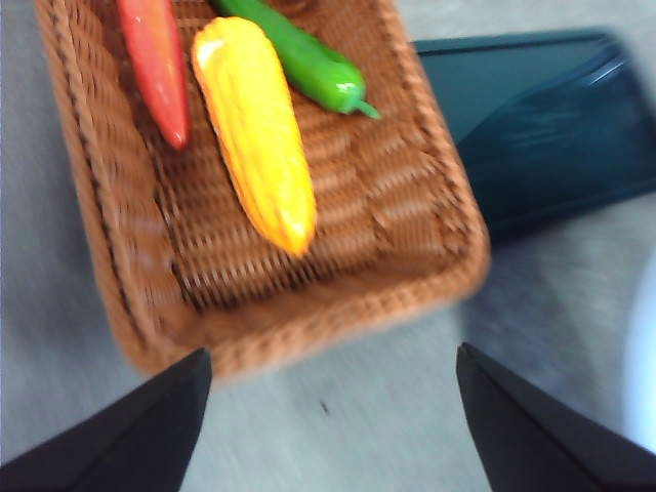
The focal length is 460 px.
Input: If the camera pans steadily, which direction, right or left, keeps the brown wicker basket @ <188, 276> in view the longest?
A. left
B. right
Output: A
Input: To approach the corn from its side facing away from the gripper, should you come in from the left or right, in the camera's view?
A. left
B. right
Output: A
